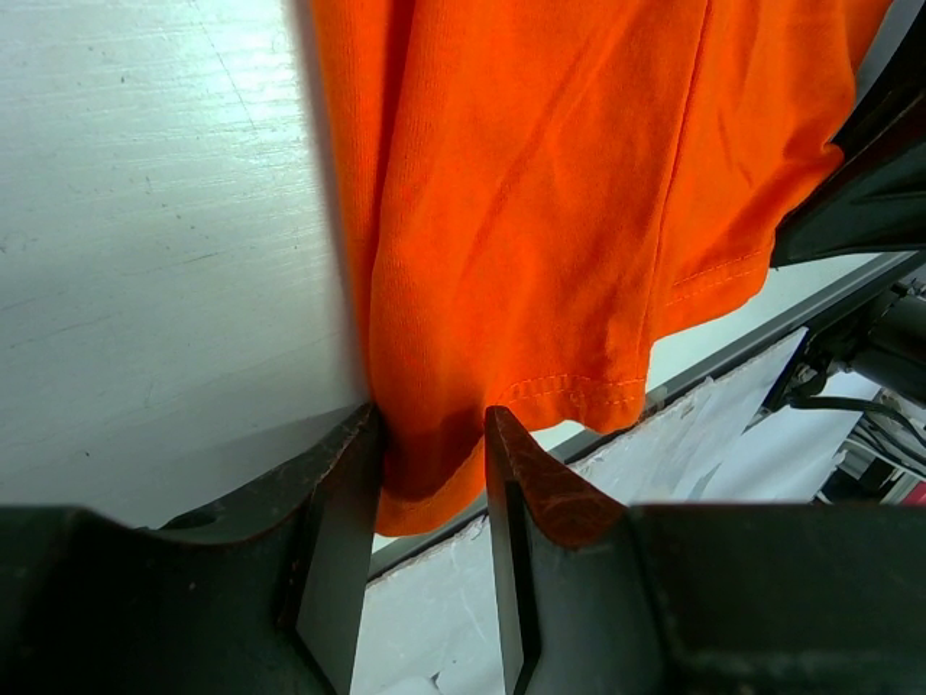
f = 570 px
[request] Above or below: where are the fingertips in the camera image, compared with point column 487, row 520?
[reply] above
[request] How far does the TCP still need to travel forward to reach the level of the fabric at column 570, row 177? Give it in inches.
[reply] 1.4 inches
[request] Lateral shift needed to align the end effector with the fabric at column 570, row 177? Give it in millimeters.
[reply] right by 33 millimeters
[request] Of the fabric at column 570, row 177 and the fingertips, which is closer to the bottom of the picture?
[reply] the fingertips
